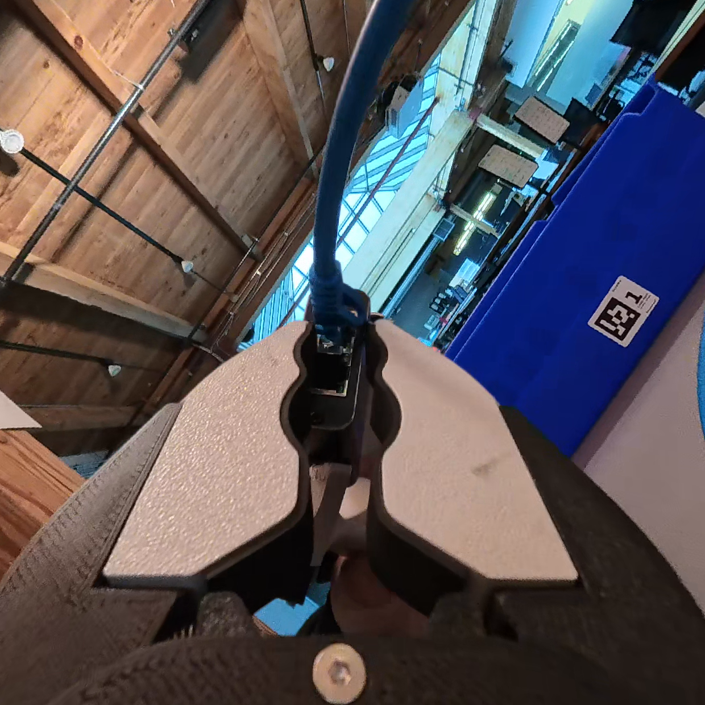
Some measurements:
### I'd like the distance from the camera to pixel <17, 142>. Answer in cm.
Estimated at 238.5 cm.

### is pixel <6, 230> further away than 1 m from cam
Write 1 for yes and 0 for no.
1

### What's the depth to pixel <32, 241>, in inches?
Estimated at 101.1 in.

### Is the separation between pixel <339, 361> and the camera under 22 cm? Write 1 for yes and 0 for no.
1

